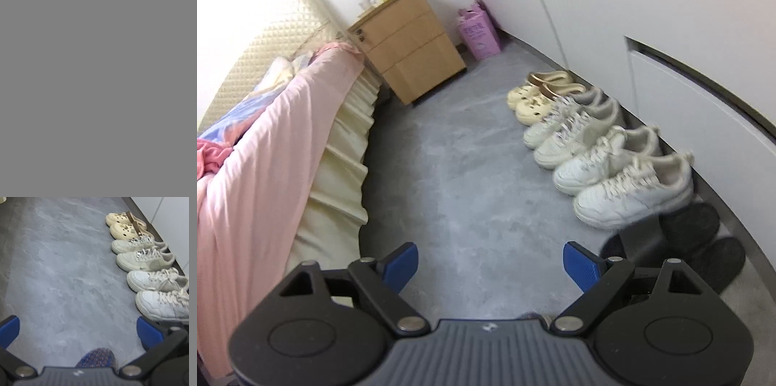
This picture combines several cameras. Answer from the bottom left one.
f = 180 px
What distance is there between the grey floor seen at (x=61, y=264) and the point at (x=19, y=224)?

My estimate is 34.9 cm.

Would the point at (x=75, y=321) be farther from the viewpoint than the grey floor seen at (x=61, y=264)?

no

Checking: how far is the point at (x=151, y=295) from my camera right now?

Roughly 65.7 cm from the viewpoint.

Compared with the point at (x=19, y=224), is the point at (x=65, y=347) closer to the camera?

yes

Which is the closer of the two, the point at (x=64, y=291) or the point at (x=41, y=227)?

The point at (x=64, y=291).

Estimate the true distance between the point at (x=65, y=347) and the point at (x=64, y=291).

approx 21.1 cm

